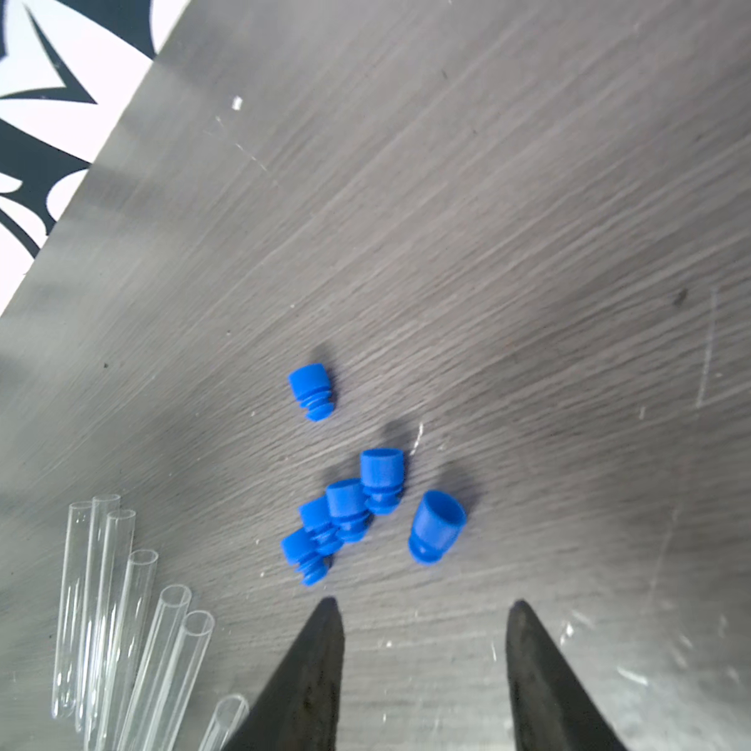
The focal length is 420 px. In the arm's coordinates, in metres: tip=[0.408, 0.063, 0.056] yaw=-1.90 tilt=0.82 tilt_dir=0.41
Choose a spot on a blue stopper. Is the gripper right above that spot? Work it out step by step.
Blue stopper: at (439, 522)
Going straight down, the gripper lands at: (524, 567)
Error right in the picture ≈ -0.022 m
Error up in the picture ≈ 0.012 m
Picture right, in the arm's axes = (cos(yaw), sin(yaw)) = (cos(-1.90), sin(-1.90)) = (-0.323, -0.946)
Picture up, in the arm's axes = (-sin(yaw), cos(yaw)) = (0.946, -0.323)
Move = error right × picture right + error up × picture up = -0.022 × (-0.323, -0.946) + 0.012 × (0.946, -0.323) = (0.018, 0.017) m
New position = tip + move = (0.408, 0.063) + (0.018, 0.017) = (0.426, 0.080) m
Distance to move = √(0.018² + 0.017²) = 0.025 m
Lined up (within 0.02 m)? 0.025 ≥ 0.02, so no
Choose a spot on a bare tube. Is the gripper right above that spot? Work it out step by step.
Bare tube: at (172, 608)
Going straight down, the gripper lands at: (524, 567)
Error right in the picture ≈ -0.218 m
Error up in the picture ≈ -0.059 m
Picture right, in the arm's axes = (cos(yaw), sin(yaw)) = (cos(-1.90), sin(-1.90)) = (-0.323, -0.946)
Picture up, in the arm's axes = (-sin(yaw), cos(yaw)) = (0.946, -0.323)
Move = error right × picture right + error up × picture up = -0.218 × (-0.323, -0.946) + (-0.059) × (0.946, -0.323) = (0.015, 0.225) m
New position = tip + move = (0.408, 0.063) + (0.015, 0.225) = (0.423, 0.288) m
Distance to move = √(0.015² + 0.225²) = 0.225 m
Lined up (within 0.02 m)? 0.225 ≥ 0.02, so no
